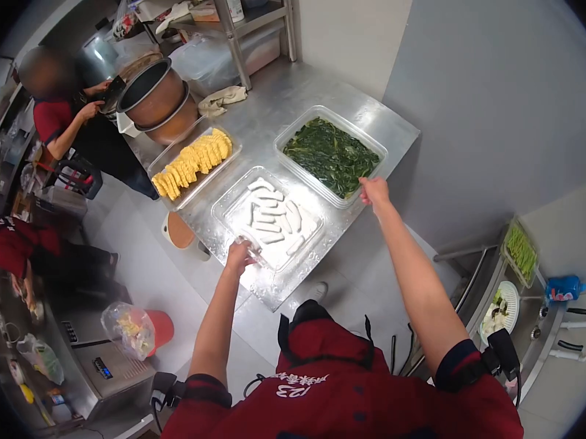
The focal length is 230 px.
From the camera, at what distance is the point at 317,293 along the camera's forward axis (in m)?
1.26

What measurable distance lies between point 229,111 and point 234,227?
458 mm

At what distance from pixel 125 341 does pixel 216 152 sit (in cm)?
128.0

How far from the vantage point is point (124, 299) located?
124.1 cm

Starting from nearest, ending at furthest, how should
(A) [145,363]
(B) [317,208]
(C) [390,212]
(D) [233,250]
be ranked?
(C) [390,212]
(D) [233,250]
(B) [317,208]
(A) [145,363]

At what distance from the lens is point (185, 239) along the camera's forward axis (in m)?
1.18

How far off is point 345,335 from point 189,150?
2.310 feet

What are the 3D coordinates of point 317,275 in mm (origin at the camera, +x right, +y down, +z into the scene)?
(149, 347, 1367)

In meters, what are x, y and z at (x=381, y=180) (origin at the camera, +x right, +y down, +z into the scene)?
(0.204, -0.090, 0.487)

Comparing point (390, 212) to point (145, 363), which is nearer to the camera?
point (390, 212)

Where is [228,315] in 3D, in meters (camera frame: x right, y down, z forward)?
(-0.126, 0.187, 0.398)

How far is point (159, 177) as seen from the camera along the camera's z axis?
0.65 meters

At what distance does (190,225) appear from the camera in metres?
0.66

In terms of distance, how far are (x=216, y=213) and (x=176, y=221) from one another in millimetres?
763

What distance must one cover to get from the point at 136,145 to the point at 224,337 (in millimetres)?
889

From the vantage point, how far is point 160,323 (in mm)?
1159

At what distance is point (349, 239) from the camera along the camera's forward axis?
48.95 inches

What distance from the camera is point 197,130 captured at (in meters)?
0.74

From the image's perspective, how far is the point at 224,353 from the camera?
339 mm

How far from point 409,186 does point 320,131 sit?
729 mm

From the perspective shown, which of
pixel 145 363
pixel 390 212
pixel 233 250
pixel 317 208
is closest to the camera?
pixel 390 212

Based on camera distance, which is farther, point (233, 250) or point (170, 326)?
point (170, 326)
